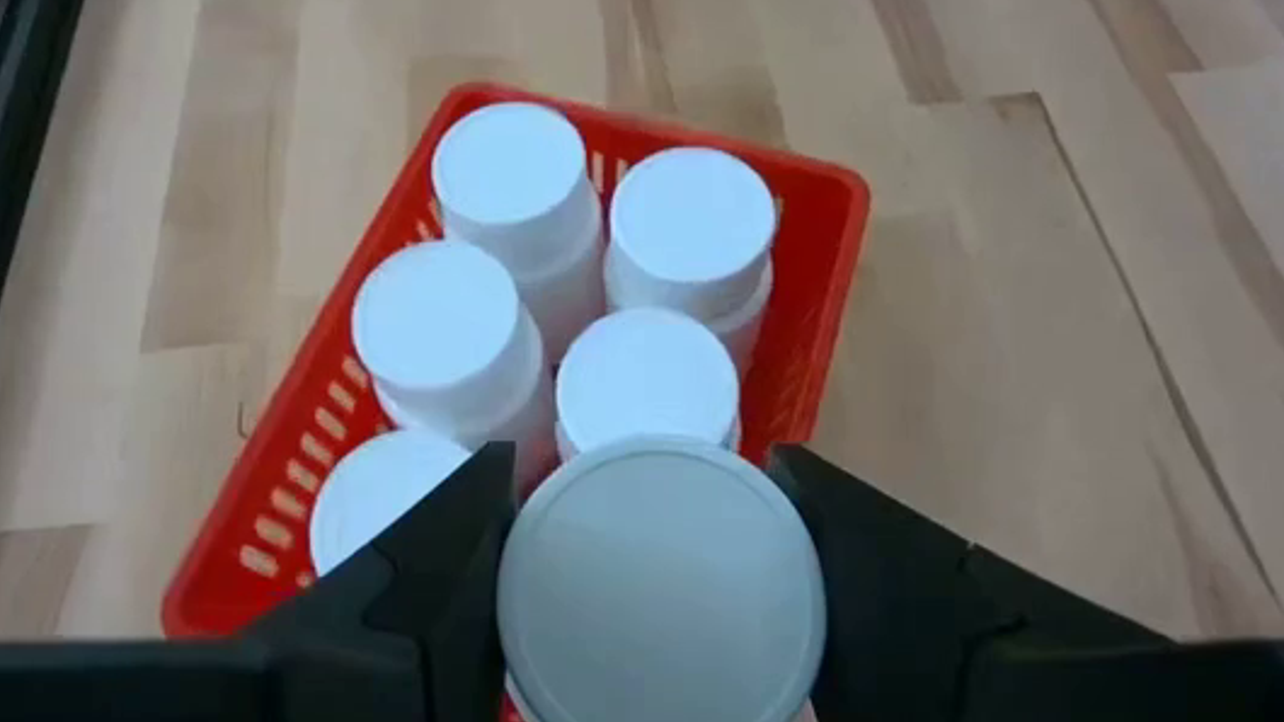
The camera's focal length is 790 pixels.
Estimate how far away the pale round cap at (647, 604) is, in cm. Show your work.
Physical size ≈ 3.4 cm
Edge pixels: (500, 604), (824, 604)
Size in the image = 824 − 500 = 324 px
Depth = focal length × physical size / size in the image = 790 × 3.4 / 324 = 8.3 cm
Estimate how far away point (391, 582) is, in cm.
6.7
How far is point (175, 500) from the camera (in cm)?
22.7
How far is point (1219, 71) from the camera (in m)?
0.27
